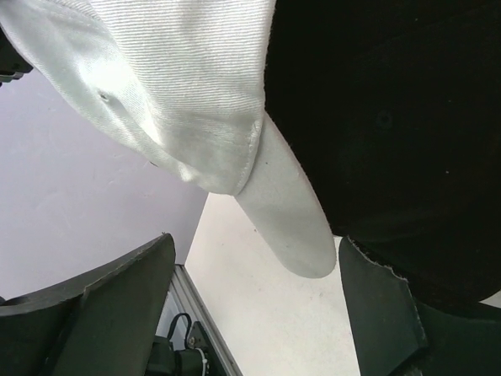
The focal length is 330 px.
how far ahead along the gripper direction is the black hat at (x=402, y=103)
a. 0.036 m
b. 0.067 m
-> a
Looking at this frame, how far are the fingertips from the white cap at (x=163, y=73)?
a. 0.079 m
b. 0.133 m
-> a
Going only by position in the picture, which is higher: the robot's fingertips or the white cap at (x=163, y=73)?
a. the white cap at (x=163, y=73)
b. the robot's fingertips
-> a
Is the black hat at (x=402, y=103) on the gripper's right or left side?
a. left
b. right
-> b
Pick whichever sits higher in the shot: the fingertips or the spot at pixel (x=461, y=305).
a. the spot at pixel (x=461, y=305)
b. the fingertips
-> b
